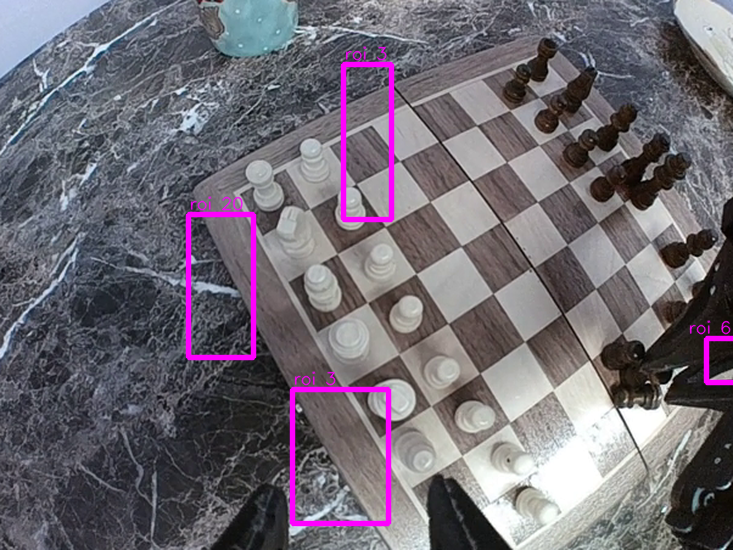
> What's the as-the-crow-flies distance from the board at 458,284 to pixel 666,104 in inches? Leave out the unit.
11.5
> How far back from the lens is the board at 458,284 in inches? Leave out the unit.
8.5
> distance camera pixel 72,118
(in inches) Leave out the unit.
10.9
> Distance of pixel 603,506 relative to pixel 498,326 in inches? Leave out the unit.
4.8
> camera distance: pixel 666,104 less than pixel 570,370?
No.
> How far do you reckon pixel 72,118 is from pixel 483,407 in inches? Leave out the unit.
14.8
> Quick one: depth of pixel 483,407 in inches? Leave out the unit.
7.5
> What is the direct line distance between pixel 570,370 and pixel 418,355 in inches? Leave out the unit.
3.3
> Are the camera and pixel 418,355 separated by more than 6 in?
Yes.
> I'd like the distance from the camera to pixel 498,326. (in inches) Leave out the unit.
8.3
